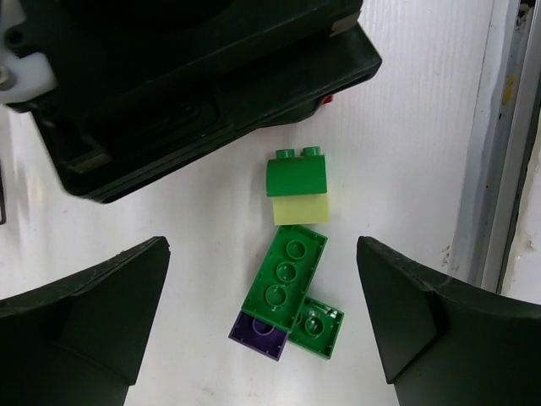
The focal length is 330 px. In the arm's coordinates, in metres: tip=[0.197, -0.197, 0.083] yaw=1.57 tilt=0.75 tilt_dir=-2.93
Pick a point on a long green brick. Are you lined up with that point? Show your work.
Long green brick: pixel (275, 299)
Going straight down, the gripper lands at: (277, 223)
Error right in the picture ~ -0.002 m
Error up in the picture ~ -0.045 m
Picture right, in the arm's axes = (cos(yaw), sin(yaw)) = (cos(1.57), sin(1.57)) = (0.001, 1.000)
Picture up, in the arm's axes = (-sin(yaw), cos(yaw)) = (-1.000, 0.001)
Move = error right * picture right + error up * picture up = -0.002 * (0.001, 1.000) + (-0.045) * (-1.000, 0.001) = (0.045, -0.002) m
Goal = tip + move = (0.197, -0.197) + (0.045, -0.002) = (0.242, -0.199) m
Distance to move = sqrt(0.045**2 + (-0.002)**2) = 0.045 m
Lined up (within 0.02 m)? 0.045 >= 0.02, so no
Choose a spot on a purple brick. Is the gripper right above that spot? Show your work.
Purple brick: pixel (250, 331)
Going straight down, the gripper lands at: (277, 223)
Error right in the picture ~ -0.015 m
Error up in the picture ~ -0.063 m
Picture right, in the arm's axes = (cos(yaw), sin(yaw)) = (cos(1.57), sin(1.57)) = (0.001, 1.000)
Picture up, in the arm's axes = (-sin(yaw), cos(yaw)) = (-1.000, 0.001)
Move = error right * picture right + error up * picture up = -0.015 * (0.001, 1.000) + (-0.063) * (-1.000, 0.001) = (0.063, -0.015) m
Goal = tip + move = (0.197, -0.197) + (0.063, -0.015) = (0.260, -0.212) m
Distance to move = sqrt(0.063**2 + (-0.015)**2) = 0.065 m
Lined up (within 0.02 m)? 0.065 >= 0.02, so no
